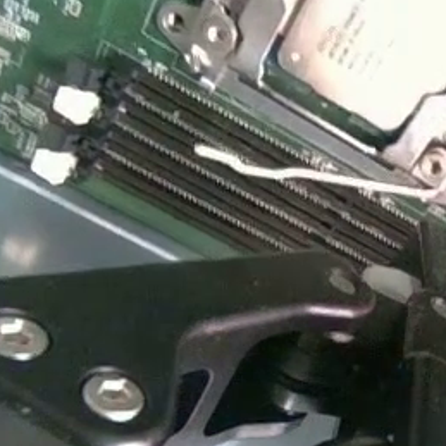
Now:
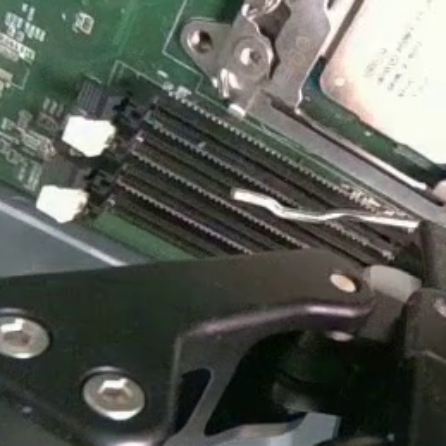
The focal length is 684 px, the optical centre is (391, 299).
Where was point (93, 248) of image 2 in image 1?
[84, 210]
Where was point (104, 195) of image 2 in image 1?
[91, 159]
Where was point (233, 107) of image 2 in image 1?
[204, 81]
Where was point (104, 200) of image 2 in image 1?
[91, 164]
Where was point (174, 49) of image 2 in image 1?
[152, 29]
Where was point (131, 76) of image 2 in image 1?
[114, 54]
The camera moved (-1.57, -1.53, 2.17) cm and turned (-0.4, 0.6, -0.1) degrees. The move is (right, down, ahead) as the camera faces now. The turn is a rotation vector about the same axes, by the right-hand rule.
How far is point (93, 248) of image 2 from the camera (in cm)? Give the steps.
Same point in image 1: (84, 210)
Lens distortion: small
With the camera's turn undone = (84, 210) rotated by (0.4, -0.6, 0.1) degrees = (75, 204)
Disparity in y = 204 − 248 = -44 px
Pixels from centre = 204 − 299 = -95 px
Depth = (focal length × move down − pixels from centre × move ahead) ÷ disparity = (684 × (-1.53) − (-95) × 2.17) ÷ (-44) = (-1046.52 − (-206.15)) ÷ (-44) = -840.37 ÷ (-44) = 19.1 cm
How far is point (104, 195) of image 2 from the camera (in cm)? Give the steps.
Same point in image 1: (91, 159)
Lens distortion: small
With the camera's turn undone = (91, 159) rotated by (0.4, -0.6, 0.1) degrees = (82, 153)
Disparity in y = 153 − 195 = -42 px
Pixels from centre = 153 − 299 = -146 px
Depth = (focal length × move down − pixels from centre × move ahead) ÷ disparity = (684 × (-1.53) − (-146) × 2.17) ÷ (-42) = (-1046.52 − (-316.82)) ÷ (-42) = -729.7 ÷ (-42) = 17.4 cm
